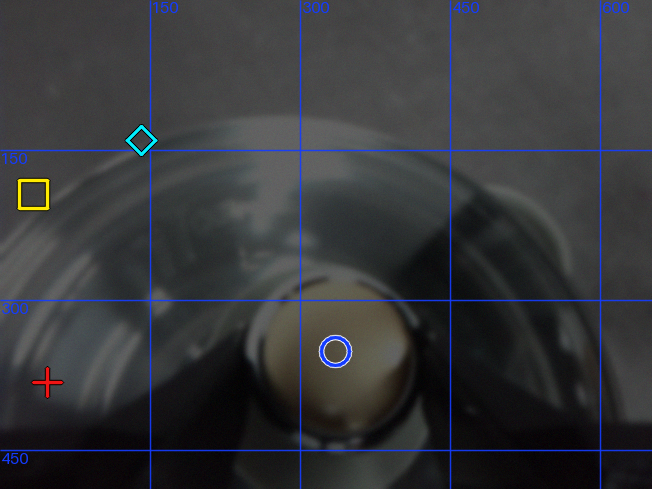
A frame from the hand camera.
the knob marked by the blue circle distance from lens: 0.11 meters
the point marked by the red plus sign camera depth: 0.18 meters
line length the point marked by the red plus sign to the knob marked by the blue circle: 0.13 meters
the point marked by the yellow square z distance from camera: 0.34 meters
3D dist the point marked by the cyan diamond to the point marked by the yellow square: 0.09 meters
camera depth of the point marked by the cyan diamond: 0.37 meters
